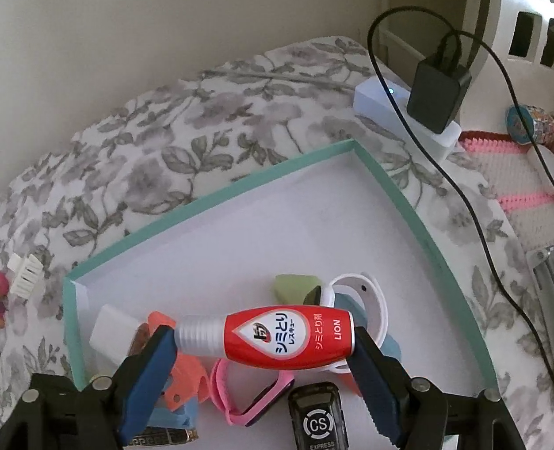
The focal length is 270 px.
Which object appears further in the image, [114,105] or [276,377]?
[114,105]

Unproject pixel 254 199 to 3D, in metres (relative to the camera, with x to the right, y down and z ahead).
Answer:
(-0.018, -0.022, 0.229)

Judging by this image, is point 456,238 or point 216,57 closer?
point 456,238

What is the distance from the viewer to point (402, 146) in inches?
9.75

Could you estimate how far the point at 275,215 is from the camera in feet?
0.732

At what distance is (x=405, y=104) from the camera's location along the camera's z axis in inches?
9.34

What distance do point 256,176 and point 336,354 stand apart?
0.151 m

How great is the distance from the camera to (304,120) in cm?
27.5

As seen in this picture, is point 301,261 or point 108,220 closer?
point 301,261

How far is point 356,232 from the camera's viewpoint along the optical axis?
208 mm

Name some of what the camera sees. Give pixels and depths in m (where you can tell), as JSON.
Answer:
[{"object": "white laundry basket", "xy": [536, 20]}, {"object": "plugged-in charger", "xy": [437, 93], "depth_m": 0.183}, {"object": "red bottle", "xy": [276, 333], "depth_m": 0.099}, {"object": "crocheted mat", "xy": [519, 174]}]

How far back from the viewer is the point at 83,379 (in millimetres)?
155

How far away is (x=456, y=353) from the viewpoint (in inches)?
5.99

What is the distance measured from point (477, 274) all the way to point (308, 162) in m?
0.172

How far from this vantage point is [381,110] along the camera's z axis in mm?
248

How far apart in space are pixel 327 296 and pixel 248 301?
0.241 ft

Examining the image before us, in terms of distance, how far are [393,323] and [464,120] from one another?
25.5cm

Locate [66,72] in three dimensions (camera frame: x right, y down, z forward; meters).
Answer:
(-0.339, -0.272, 0.299)
